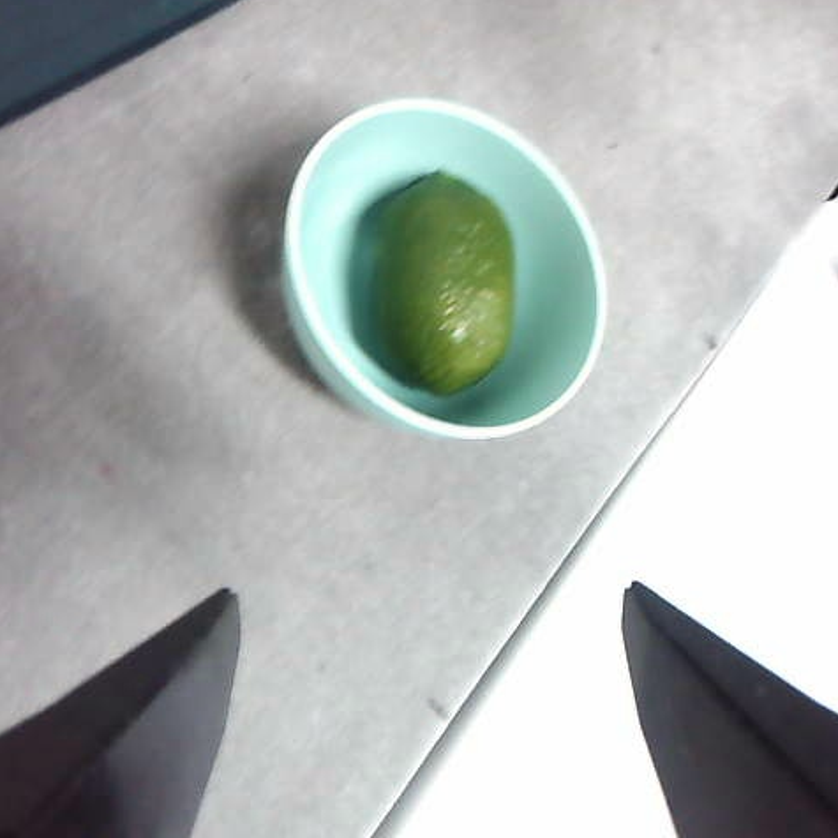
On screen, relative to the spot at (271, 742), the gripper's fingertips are higher.
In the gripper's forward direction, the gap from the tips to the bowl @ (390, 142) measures 21 cm.
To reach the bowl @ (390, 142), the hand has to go left.
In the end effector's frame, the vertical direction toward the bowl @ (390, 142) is up.
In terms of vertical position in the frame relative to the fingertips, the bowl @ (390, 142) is further up.
